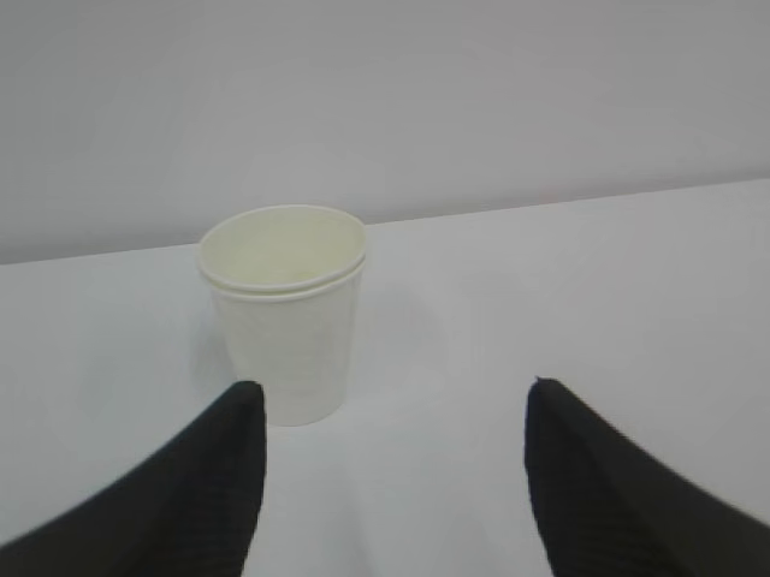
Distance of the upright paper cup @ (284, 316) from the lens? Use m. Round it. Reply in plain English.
From the viewpoint of this photo, the upright paper cup @ (284, 316) is 0.24 m away.

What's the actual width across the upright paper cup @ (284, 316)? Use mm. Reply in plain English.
Edge to edge, the upright paper cup @ (284, 316) spans 60 mm.

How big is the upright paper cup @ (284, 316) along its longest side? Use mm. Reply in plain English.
The length of the upright paper cup @ (284, 316) is about 107 mm.

